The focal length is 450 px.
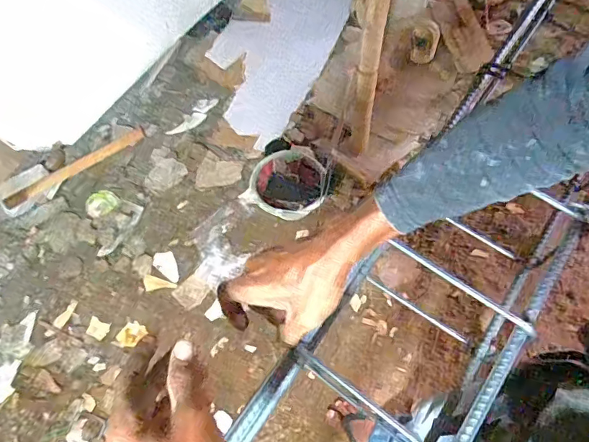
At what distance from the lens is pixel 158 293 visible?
156.3 centimetres

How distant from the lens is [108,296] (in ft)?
5.176

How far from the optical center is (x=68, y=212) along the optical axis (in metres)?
1.756

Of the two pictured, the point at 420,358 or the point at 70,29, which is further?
the point at 70,29

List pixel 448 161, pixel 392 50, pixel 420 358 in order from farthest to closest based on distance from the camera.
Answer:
pixel 392 50 > pixel 420 358 > pixel 448 161

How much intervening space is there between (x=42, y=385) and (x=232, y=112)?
1.223 metres

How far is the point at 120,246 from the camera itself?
5.488ft

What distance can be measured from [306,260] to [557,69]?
255mm

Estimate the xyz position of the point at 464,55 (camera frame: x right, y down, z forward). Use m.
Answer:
(0.743, -0.727, 1.965)

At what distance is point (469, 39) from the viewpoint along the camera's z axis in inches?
75.33

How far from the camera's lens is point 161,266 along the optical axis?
5.315 ft

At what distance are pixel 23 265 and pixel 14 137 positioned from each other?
1.660ft

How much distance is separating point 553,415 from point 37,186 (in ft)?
6.213

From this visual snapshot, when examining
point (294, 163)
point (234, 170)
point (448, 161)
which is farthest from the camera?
point (234, 170)

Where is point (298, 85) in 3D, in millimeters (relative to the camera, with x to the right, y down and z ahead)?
(17, -588, 1942)

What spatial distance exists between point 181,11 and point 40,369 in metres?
1.665

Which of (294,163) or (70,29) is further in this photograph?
(70,29)

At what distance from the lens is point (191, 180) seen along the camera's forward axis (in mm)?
1758

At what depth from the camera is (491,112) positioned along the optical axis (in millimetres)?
364

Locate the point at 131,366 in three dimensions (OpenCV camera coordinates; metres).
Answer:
(-0.522, 0.467, 1.436)

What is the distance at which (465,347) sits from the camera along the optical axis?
4.386 feet

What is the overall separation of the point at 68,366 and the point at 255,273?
51.98 inches
